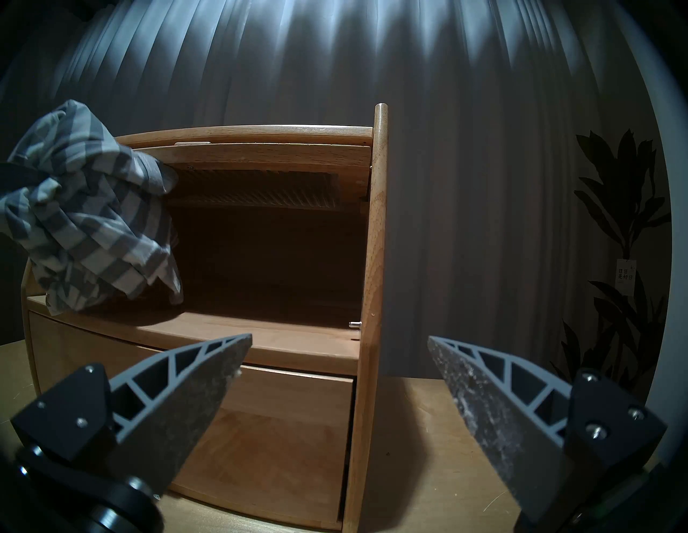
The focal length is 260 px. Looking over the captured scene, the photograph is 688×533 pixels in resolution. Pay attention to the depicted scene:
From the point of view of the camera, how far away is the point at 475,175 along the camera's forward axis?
1023 mm

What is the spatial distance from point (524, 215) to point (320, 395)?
3.830 ft

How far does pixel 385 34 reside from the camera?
107.5 cm

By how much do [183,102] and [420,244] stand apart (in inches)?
50.52

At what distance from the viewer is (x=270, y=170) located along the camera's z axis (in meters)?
0.246

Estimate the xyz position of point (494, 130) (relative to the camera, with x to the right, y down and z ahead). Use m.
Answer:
(0.660, -0.573, 1.019)

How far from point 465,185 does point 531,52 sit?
0.838 m

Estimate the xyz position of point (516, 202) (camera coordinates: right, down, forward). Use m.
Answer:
(0.727, -0.254, 1.006)

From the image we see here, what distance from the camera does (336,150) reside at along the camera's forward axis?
0.229m

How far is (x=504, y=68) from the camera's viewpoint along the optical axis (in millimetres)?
1013

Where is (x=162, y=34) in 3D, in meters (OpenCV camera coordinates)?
(-1.009, -1.312, 1.140)

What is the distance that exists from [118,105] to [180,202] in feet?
4.626

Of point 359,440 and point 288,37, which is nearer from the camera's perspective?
point 359,440

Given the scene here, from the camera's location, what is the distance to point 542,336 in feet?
3.243

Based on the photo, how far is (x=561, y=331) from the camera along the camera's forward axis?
0.981m

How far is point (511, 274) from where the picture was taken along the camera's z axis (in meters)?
1.004

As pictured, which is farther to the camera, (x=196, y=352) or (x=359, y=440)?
(x=359, y=440)

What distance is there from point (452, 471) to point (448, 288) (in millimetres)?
832

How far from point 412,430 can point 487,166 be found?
3.476ft

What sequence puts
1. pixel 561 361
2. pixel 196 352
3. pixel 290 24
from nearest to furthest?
pixel 196 352, pixel 561 361, pixel 290 24

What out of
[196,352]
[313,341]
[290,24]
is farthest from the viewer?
[290,24]

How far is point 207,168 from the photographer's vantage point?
0.250 meters

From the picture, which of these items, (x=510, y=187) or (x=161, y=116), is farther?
(x=161, y=116)
